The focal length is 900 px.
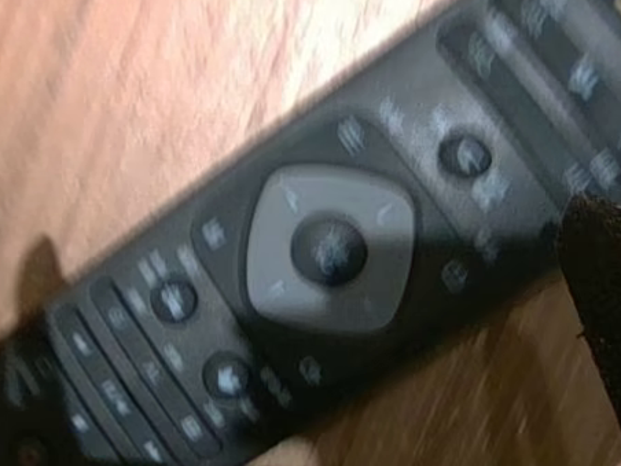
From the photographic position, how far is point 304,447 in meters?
0.19

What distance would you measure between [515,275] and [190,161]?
0.231ft

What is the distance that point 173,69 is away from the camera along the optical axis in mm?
190

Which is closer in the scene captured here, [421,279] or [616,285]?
[616,285]

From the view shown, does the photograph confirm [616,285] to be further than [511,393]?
No

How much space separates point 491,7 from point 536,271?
0.05 meters

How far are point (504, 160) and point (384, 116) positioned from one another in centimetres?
2.3

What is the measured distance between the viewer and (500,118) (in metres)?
0.17

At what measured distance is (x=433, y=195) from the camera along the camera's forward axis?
0.548 ft

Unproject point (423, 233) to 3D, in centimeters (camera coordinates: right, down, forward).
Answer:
(1.9, 0.0, 16.7)

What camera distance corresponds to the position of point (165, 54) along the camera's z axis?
0.19 metres

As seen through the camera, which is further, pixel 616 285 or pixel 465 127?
pixel 465 127

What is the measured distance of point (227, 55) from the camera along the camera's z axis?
190 mm

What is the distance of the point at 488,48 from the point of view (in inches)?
6.62

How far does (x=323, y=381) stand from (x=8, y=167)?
8.5 centimetres

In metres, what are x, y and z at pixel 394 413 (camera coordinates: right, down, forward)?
(0.016, 0.037, 0.187)

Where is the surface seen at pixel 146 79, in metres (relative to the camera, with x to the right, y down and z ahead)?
(-0.036, -0.034, 0.191)

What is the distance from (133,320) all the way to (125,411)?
0.02m

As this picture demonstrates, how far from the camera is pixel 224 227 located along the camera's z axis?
168 mm

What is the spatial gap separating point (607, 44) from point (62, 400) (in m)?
0.12

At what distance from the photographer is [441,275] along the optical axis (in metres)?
0.17
